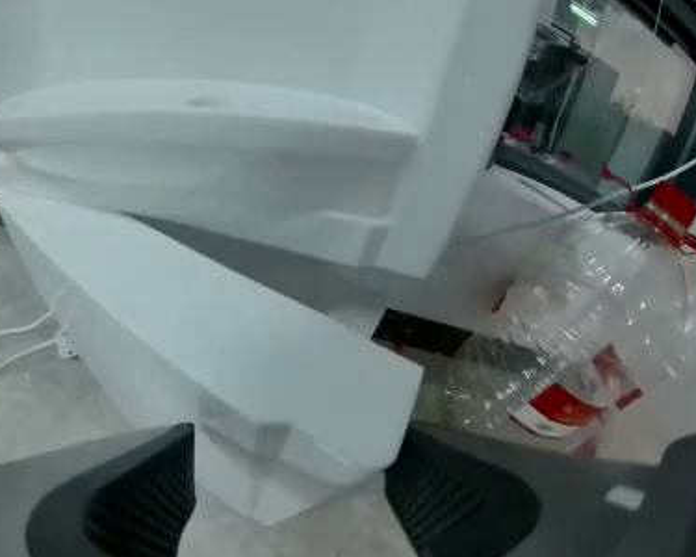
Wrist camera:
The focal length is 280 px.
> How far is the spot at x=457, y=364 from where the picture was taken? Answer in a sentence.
Looking through the camera, the spot at x=457, y=364 is about 22.6 inches away.
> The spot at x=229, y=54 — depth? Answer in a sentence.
The picture puts the spot at x=229, y=54 at a depth of 3.6 inches.
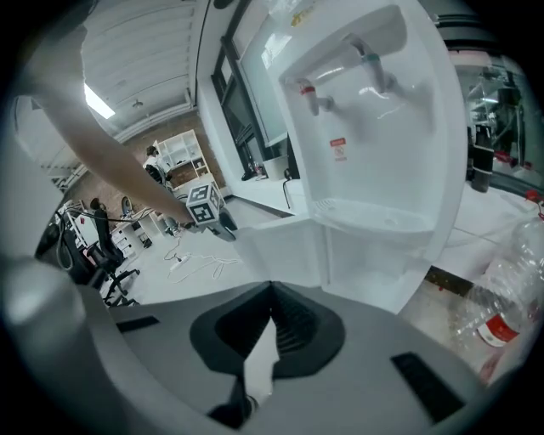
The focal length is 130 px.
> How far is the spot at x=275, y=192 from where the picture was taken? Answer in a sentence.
Looking through the camera, the spot at x=275, y=192 is about 46.8 inches away.
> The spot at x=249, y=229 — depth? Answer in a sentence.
The picture puts the spot at x=249, y=229 at a depth of 16.8 inches.
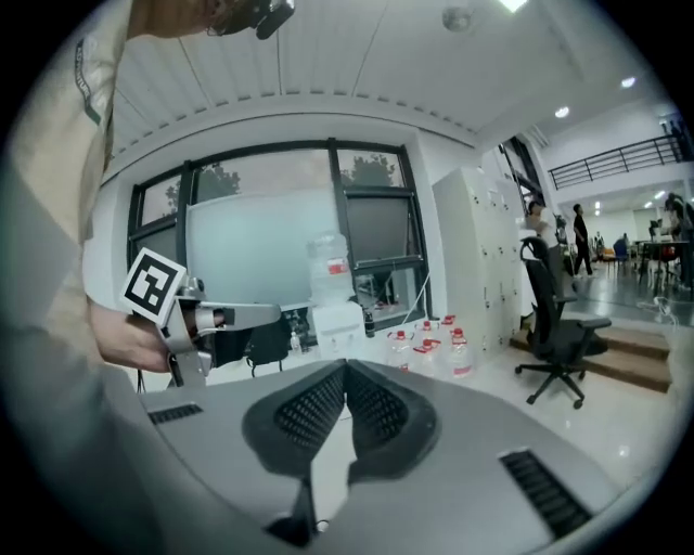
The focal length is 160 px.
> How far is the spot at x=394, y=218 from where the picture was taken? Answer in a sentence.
Looking through the camera, the spot at x=394, y=218 is about 71.4 inches away.
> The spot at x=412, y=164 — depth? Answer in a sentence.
The picture puts the spot at x=412, y=164 at a depth of 67.1 inches.
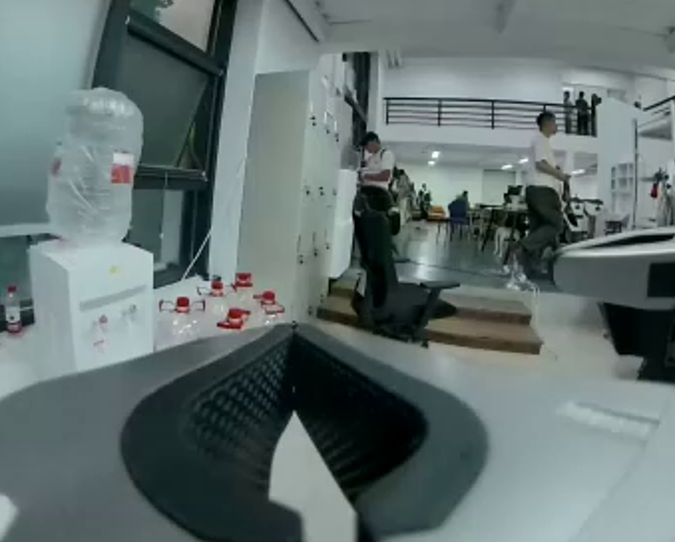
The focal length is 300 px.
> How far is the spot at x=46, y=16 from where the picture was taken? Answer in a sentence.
Looking through the camera, the spot at x=46, y=16 is about 23.0 inches away.
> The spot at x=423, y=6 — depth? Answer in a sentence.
The picture puts the spot at x=423, y=6 at a depth of 82.8 inches.
